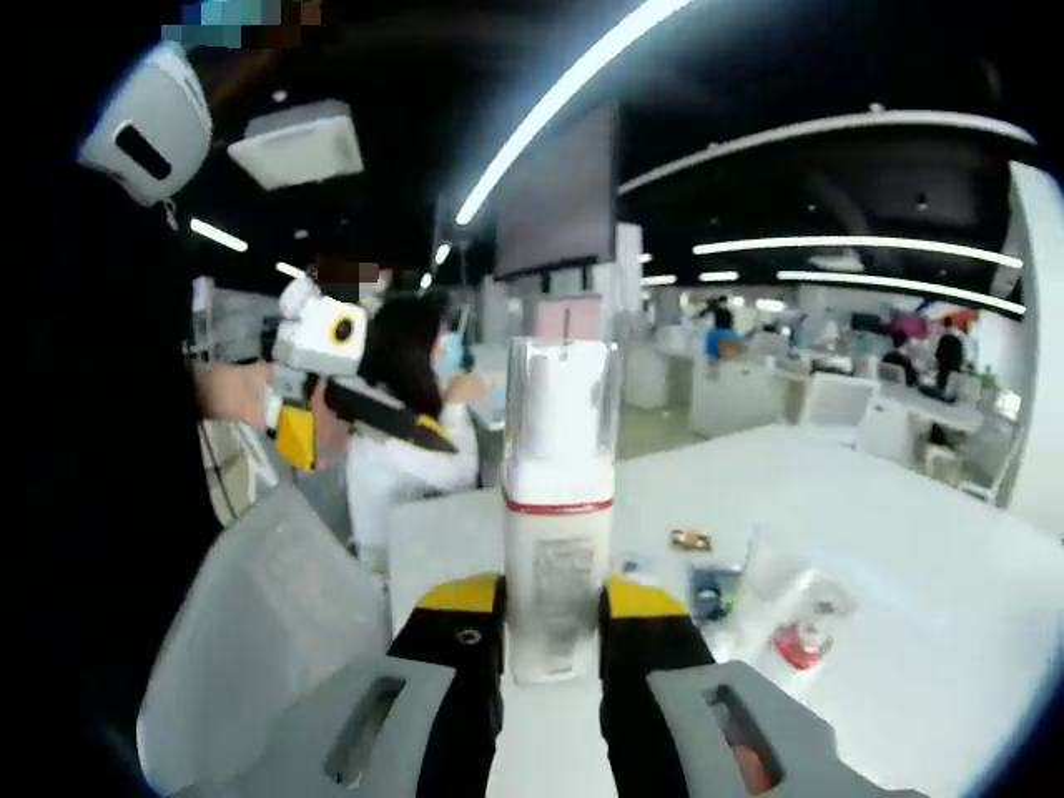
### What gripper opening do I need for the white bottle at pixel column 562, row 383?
2.7 cm

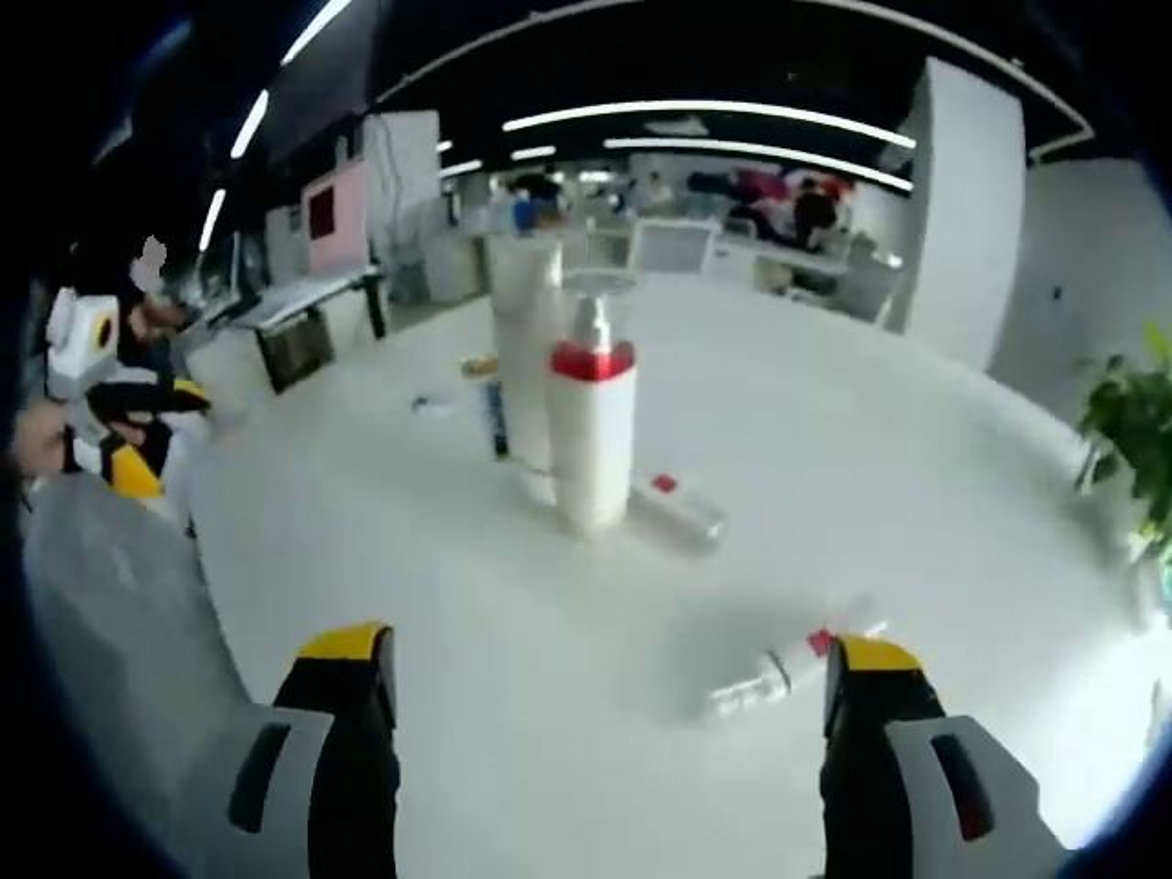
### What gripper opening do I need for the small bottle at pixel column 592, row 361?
4.8 cm

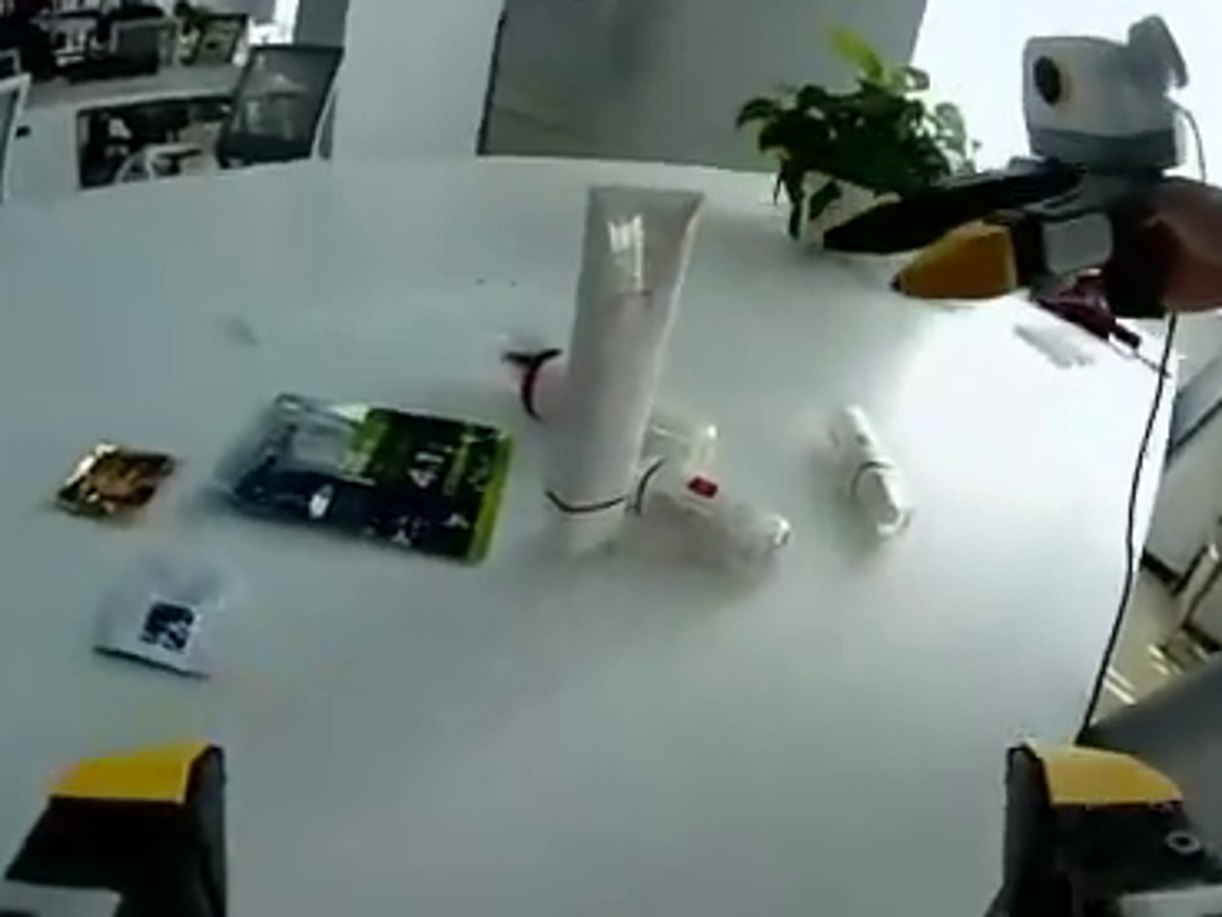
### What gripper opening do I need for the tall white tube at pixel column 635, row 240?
4.3 cm

